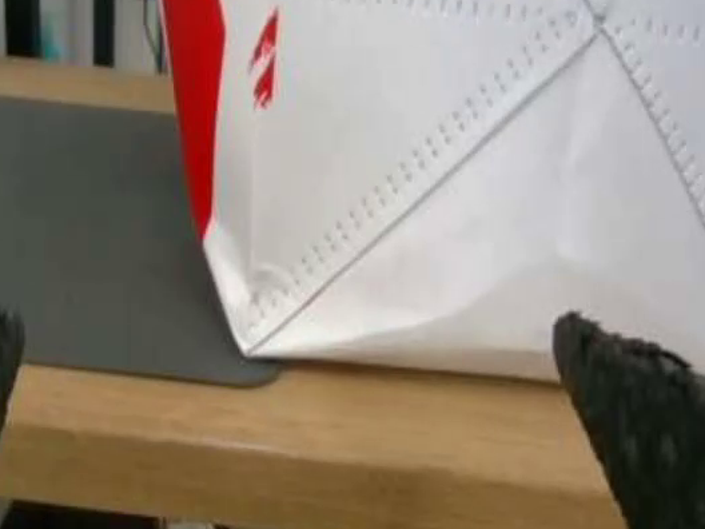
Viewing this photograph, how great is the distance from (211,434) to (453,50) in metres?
0.121

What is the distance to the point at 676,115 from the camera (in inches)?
9.01

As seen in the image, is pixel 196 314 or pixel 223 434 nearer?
pixel 223 434

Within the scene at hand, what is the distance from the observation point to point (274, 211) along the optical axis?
0.226m

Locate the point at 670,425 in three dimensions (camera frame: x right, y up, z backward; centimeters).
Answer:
(4.6, -1.8, -10.4)

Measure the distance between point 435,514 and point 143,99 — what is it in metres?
0.517

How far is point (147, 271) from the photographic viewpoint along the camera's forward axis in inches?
11.97

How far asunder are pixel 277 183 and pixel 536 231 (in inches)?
3.45

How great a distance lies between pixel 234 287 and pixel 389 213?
6.0cm

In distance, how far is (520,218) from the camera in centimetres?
23.1

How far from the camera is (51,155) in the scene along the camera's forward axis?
0.441 meters

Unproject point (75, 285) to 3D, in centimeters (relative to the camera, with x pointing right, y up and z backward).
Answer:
(-12.6, -0.7, -28.0)

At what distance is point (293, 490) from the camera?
0.212 meters

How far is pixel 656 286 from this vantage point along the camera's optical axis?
9.56 inches

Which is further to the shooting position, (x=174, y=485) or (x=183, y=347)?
(x=183, y=347)

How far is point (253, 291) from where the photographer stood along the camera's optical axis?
23.4 cm

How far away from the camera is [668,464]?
0.104 meters

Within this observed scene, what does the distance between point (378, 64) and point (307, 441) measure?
3.73 inches

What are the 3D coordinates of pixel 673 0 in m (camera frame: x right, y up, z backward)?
(0.096, 0.059, -0.223)

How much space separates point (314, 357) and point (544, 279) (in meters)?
0.082

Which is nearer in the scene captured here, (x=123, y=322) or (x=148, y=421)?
(x=148, y=421)
